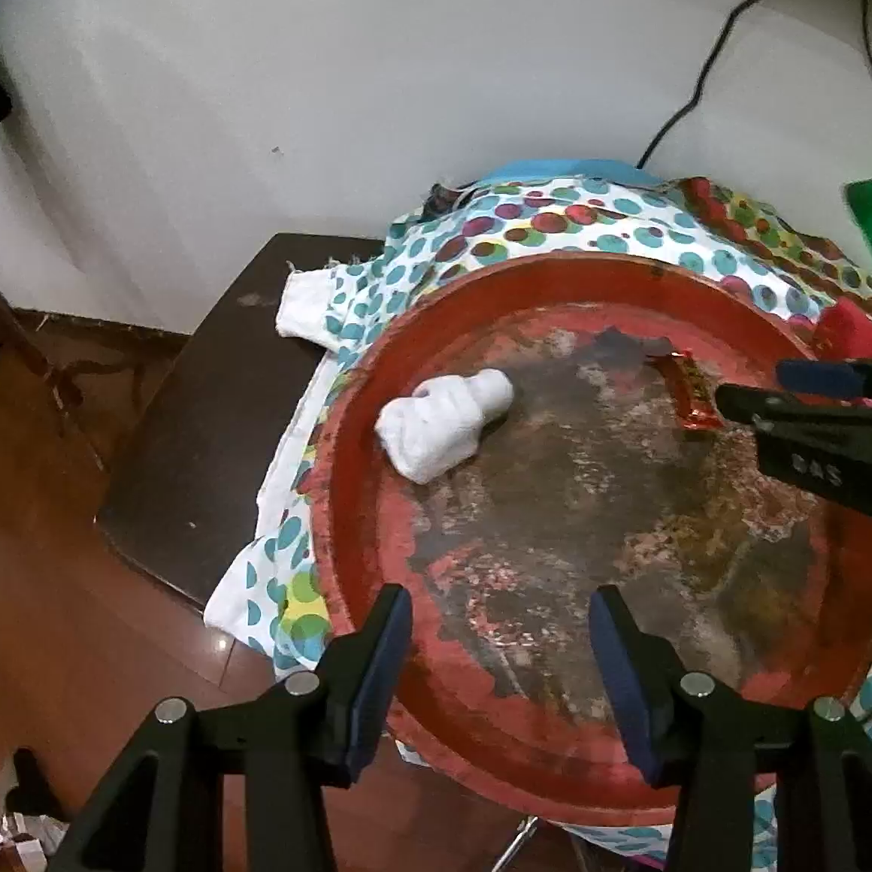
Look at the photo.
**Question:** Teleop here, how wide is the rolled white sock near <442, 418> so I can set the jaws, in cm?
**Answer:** roughly 4.5cm

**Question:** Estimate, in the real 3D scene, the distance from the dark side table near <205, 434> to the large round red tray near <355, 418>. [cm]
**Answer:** Straight line: 30.7cm.

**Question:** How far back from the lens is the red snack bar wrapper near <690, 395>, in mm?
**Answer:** The depth is 253mm.

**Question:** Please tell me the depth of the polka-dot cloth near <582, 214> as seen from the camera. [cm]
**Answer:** 32.0cm, roughly.

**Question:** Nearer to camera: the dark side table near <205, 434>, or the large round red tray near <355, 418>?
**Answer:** The large round red tray is in front.

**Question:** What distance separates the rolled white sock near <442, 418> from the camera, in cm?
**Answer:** The rolled white sock near <442, 418> sits about 21.5cm away.

